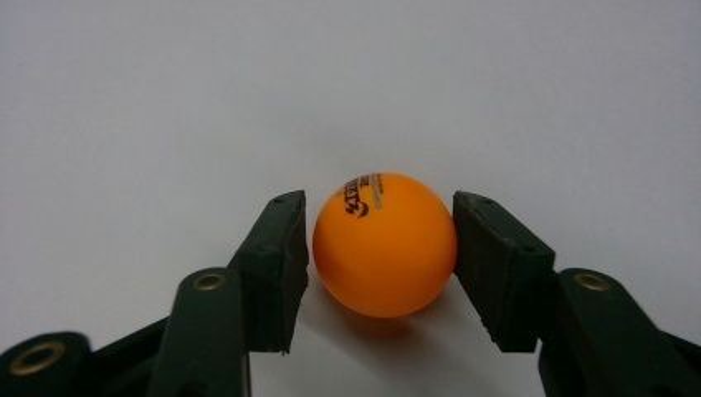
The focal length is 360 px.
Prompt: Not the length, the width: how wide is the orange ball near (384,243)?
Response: 34 millimetres

